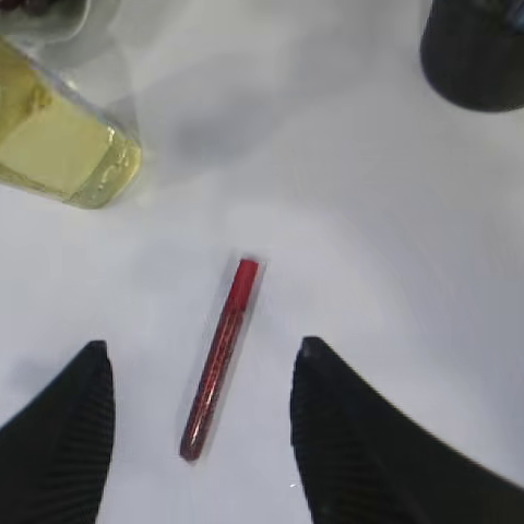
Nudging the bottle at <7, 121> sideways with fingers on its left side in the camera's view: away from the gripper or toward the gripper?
Toward the gripper.
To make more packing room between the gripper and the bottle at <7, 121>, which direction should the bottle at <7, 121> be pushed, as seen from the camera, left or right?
Left.
